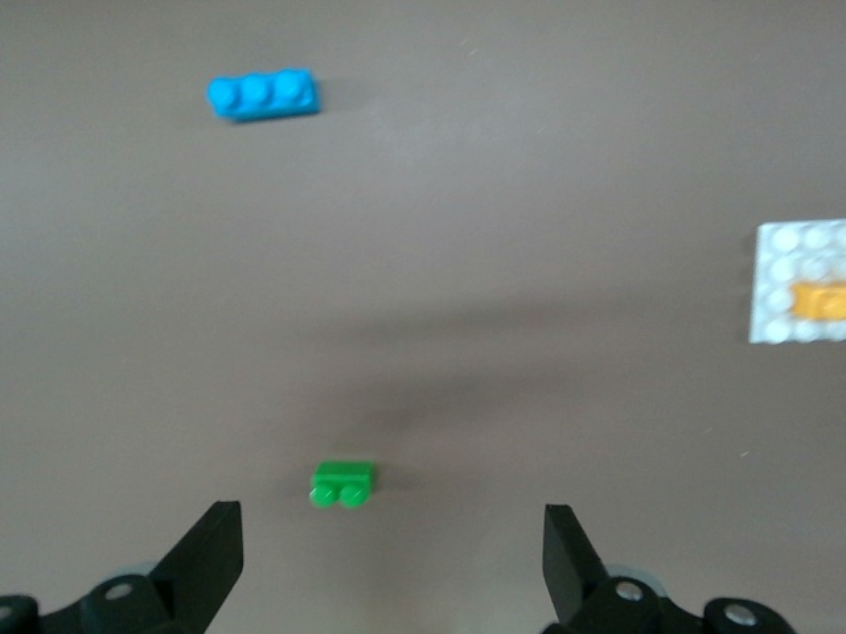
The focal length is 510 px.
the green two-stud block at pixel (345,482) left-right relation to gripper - left
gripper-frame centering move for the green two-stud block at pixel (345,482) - 81 millimeters to the left, 151 millimeters down
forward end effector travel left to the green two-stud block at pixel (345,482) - 393 millimeters
